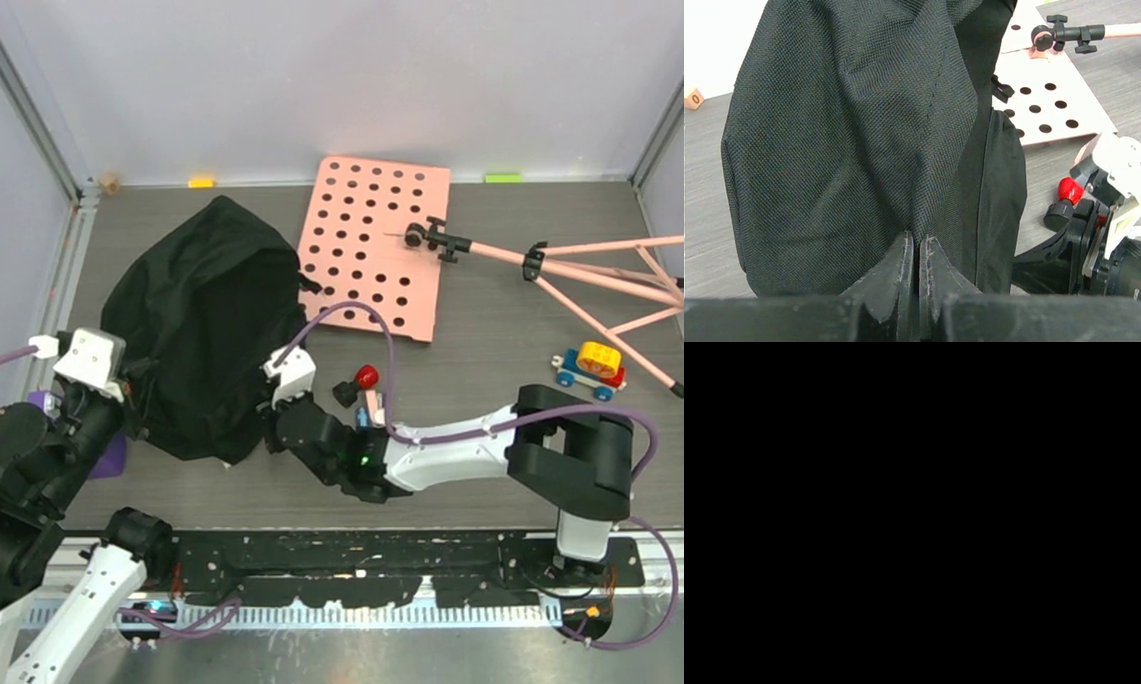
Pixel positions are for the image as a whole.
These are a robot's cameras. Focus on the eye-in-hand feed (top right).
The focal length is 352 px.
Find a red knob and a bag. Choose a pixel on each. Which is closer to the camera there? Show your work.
Red knob: pixel (1065, 191), depth ≈ 48.8 cm
Bag: pixel (845, 138), depth ≈ 15.3 cm
Depths: 15.3 < 48.8
Answer: bag
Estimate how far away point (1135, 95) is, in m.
0.61
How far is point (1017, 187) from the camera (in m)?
0.36
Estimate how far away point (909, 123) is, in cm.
13.5
